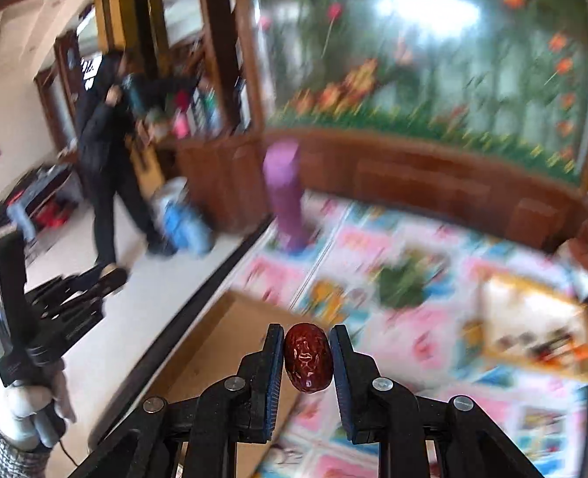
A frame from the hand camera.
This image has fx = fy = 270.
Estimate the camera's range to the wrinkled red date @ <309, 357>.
10.1 cm.

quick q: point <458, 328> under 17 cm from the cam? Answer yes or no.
no

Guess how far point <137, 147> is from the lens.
Roughly 187.5 cm.

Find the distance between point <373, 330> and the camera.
Maybe 41.2 cm.

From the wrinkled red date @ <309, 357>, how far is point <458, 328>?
Approximately 41.0 cm.

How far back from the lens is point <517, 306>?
Point <517, 306> sits about 37.5 cm away.

